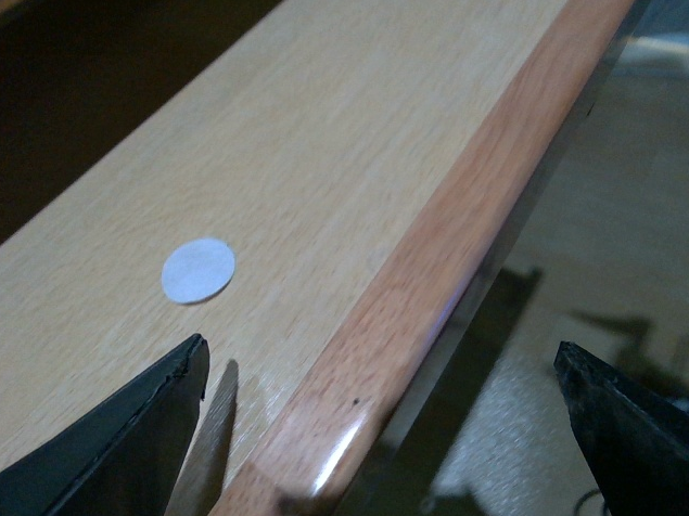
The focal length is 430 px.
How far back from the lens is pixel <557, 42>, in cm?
15.6 cm

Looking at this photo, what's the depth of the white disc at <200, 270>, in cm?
14.1 cm

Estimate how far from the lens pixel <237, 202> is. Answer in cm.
15.7 cm

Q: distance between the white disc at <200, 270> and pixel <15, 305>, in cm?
6.6 cm

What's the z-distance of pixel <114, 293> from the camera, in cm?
14.2 cm

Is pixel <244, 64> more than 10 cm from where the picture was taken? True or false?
true

